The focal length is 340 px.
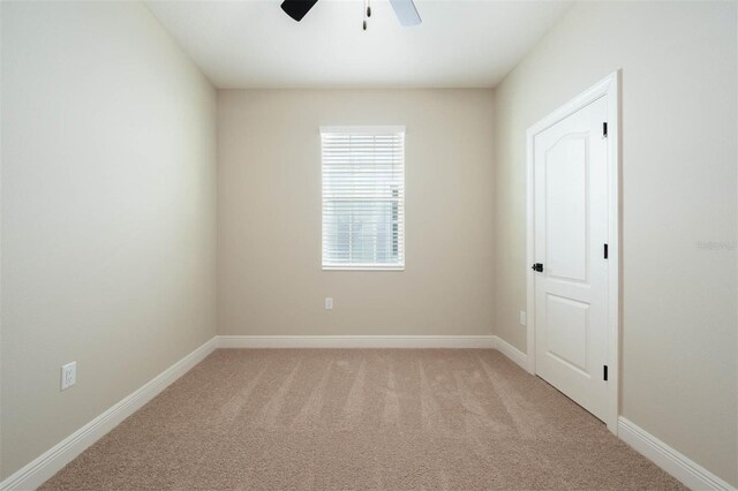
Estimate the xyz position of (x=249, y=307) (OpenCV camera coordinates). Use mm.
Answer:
(-1313, 679, 3695)

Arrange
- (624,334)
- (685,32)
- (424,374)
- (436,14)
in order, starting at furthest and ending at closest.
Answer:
(424,374)
(436,14)
(624,334)
(685,32)

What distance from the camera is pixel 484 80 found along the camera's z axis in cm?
349

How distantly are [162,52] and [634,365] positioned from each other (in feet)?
12.7

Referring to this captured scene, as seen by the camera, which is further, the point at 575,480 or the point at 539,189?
the point at 539,189

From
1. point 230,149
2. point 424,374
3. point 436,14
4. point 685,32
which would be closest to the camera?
point 685,32

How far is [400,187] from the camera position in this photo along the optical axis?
371 cm

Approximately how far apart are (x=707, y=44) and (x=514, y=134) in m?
1.78

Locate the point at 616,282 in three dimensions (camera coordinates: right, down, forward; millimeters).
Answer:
(1455, 220, 1977)

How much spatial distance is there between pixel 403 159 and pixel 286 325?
2229mm

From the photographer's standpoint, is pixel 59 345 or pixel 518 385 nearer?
pixel 59 345

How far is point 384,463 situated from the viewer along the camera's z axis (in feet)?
5.69

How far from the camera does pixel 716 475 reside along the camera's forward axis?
4.77 feet

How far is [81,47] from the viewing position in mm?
1855

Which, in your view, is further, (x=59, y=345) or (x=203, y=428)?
(x=203, y=428)

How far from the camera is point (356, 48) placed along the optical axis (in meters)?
2.92

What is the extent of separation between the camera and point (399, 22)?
7.90ft

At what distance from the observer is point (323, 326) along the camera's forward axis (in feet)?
12.1

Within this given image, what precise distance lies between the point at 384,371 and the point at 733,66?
2.83 meters

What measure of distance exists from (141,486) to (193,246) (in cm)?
202

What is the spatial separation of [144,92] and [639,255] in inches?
132

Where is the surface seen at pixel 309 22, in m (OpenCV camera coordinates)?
(-0.46, -1.71, 2.58)

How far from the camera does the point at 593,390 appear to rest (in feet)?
7.26
